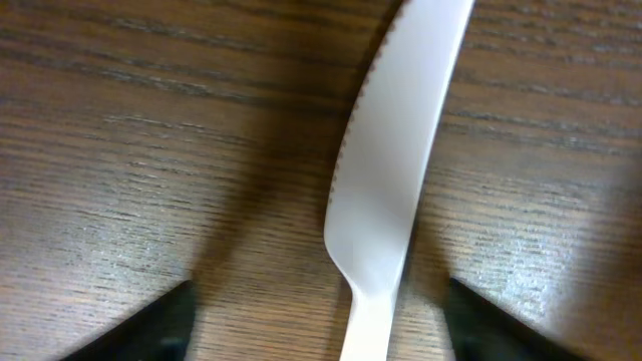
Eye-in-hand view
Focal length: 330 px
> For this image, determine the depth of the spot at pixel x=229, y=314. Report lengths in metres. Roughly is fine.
About 0.10 metres from the camera.
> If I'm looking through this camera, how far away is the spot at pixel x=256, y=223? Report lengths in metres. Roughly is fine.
0.09 metres or so.
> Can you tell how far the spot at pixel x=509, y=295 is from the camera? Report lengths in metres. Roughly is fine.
It's roughly 0.10 metres from the lens.
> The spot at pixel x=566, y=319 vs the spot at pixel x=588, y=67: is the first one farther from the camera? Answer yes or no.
Yes.
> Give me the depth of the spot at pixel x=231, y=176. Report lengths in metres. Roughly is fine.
0.08 metres.
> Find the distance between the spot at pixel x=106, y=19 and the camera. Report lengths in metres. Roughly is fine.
About 0.07 metres from the camera.
